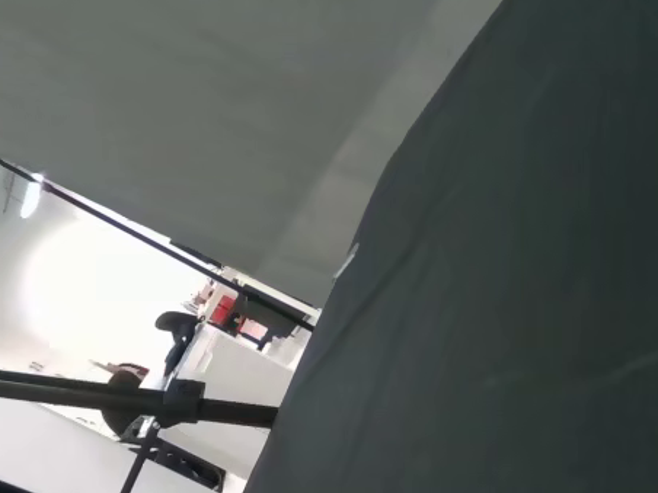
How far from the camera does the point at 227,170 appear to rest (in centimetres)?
221.8

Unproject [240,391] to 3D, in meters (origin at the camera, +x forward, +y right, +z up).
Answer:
(2.777, -0.274, -0.455)

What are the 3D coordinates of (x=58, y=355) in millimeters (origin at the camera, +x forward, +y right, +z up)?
(8440, -2502, -1022)

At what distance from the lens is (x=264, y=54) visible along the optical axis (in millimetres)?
1920

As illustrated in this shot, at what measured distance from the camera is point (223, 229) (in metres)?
2.398

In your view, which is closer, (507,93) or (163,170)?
(507,93)

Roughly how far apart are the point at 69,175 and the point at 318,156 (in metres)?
0.651

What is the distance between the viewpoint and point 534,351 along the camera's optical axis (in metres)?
0.290

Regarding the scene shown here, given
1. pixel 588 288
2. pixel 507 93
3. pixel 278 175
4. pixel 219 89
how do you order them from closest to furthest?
pixel 588 288
pixel 507 93
pixel 219 89
pixel 278 175

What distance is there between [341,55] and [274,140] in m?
0.306

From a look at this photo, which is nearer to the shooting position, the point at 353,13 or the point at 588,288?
the point at 588,288

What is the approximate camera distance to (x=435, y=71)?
1.891 m

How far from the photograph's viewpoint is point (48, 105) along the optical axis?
2125 millimetres

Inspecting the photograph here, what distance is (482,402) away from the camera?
30.8 centimetres

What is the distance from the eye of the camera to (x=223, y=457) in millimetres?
2873

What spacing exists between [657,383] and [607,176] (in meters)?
0.120

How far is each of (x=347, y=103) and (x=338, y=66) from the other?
0.339 feet

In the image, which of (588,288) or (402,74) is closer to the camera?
(588,288)

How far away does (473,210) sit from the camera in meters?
0.473

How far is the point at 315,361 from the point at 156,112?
1.506 metres

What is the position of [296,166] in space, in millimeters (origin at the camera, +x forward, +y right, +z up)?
(2171, -79, 194)

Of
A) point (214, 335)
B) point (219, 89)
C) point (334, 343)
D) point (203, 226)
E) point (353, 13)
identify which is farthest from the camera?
point (214, 335)

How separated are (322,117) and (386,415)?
1.662 m
